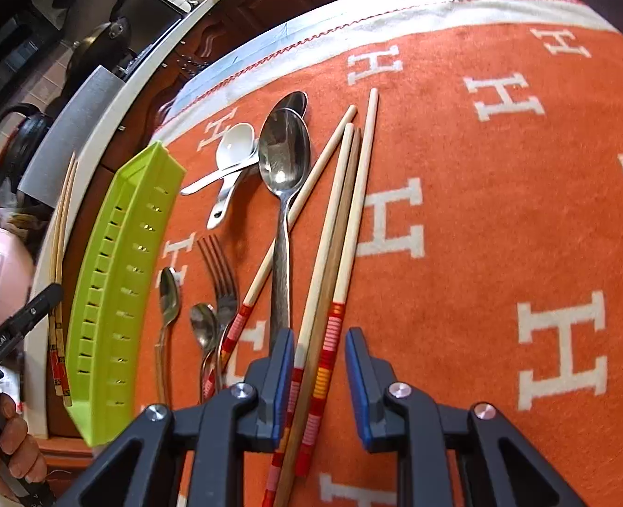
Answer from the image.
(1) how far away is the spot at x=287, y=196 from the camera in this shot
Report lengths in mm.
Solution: 173 millimeters
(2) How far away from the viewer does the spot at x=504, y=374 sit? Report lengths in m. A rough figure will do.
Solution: 0.09 meters
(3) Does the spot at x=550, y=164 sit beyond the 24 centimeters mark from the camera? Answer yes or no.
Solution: no
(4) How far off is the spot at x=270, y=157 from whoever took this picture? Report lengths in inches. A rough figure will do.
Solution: 7 inches
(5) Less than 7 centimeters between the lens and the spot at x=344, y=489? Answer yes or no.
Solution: no
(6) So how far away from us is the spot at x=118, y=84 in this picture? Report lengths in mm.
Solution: 454 millimeters
